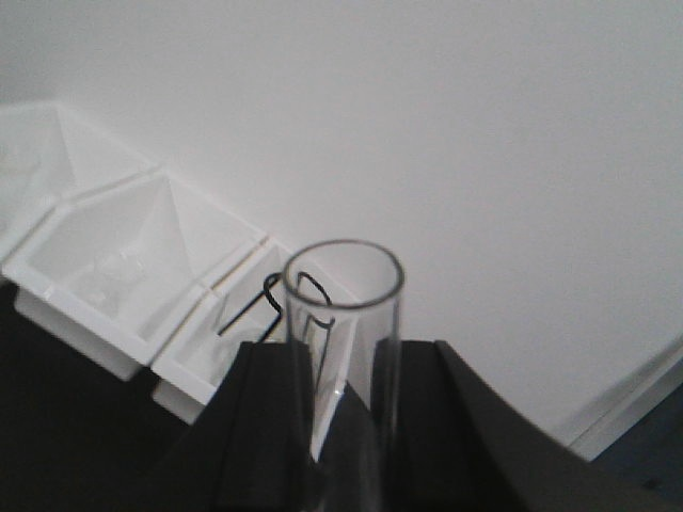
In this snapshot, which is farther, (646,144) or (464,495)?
(646,144)

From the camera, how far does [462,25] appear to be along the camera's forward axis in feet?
1.794

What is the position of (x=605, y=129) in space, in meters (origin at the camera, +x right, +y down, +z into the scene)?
(0.279, -0.115, 0.560)

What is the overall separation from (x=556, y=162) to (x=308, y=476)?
557 millimetres

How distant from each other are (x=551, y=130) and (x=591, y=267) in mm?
166

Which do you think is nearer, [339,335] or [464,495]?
[464,495]

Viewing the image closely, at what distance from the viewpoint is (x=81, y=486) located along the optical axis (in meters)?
0.417

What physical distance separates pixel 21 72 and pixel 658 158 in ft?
2.398

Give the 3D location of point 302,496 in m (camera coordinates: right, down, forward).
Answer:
(-0.006, 0.041, 0.083)

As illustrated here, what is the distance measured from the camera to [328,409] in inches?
3.87

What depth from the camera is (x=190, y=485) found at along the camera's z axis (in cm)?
7.1

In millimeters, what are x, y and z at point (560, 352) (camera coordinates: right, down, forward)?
(267, 139, 643)

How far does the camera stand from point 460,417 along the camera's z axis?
0.283 ft

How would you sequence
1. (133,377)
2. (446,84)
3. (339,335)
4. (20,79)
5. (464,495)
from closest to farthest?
(464,495) < (339,335) < (133,377) < (446,84) < (20,79)

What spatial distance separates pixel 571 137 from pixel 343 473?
0.556 meters

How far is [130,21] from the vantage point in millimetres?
598

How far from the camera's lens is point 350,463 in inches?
3.62

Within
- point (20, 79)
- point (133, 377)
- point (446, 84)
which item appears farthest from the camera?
point (20, 79)

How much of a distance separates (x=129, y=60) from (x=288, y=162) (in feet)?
0.707

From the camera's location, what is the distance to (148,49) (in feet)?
1.982

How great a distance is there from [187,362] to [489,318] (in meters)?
0.353

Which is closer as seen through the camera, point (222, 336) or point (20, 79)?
point (222, 336)

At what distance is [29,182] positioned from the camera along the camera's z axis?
61.6cm
